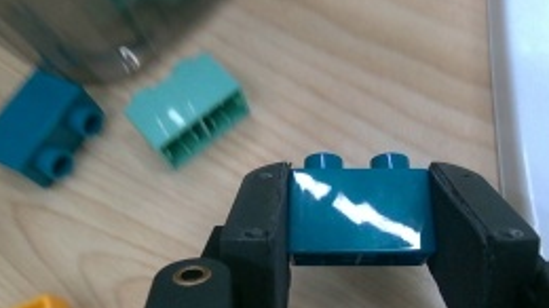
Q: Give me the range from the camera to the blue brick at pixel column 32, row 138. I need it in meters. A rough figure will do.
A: approximately 0.13 m
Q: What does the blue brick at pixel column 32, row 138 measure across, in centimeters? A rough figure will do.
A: approximately 3 cm
